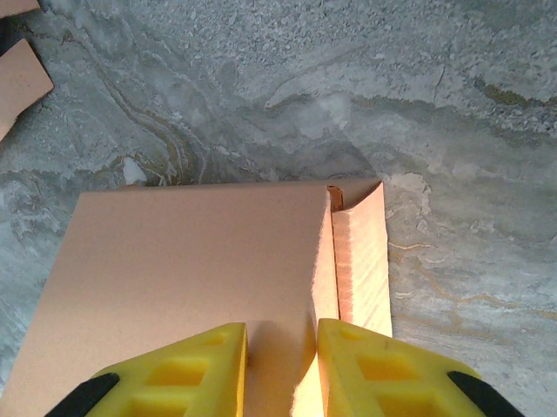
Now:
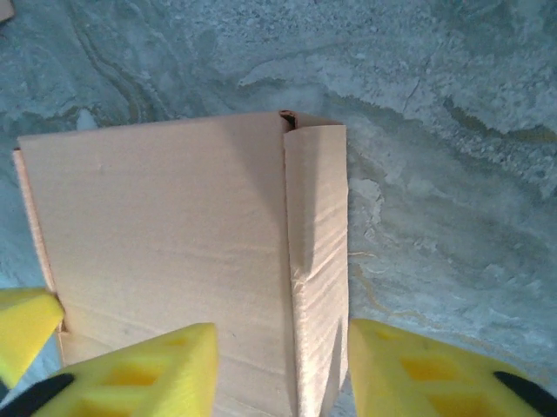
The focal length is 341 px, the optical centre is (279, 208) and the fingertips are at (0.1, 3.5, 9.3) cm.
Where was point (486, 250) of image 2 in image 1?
[548, 222]
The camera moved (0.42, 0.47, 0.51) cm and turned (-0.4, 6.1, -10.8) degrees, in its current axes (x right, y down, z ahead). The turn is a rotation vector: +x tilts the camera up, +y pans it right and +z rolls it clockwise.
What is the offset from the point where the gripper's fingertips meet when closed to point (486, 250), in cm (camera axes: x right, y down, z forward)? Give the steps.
Match in image 1: (548, 222)
Lens distortion: small
Corrected for the turn = (548, 222) rotated by (0.4, -6.1, 10.8) degrees = (487, 262)
Parallax in y = 262 − 250 = 12 px
Pixels from centre = 262 − 208 = 54 px
Depth = (focal length × move down − pixels from centre × move ahead) / parallax = (341 × 0.47 − 54 × 0.51) / 12 = (160.27 − 27.54) / 12 = 132.73 / 12 = 11.1 cm
Right of the camera = (x − centre x) × depth / focal length = (486 − 279) × 11.1 / 341 = 6.7 cm
Down from the camera = (y − centre y) × depth / focal length = (250 − 208) × 11.1 / 341 = 1.4 cm
From the fingertips = (right, down, depth) − fingertips = (6.7, 1.4, 11.1) − (0.1, 3.5, 9.3) = (6.6, -2.1, 1.8) cm
Would closing now pinch that exact spot? no
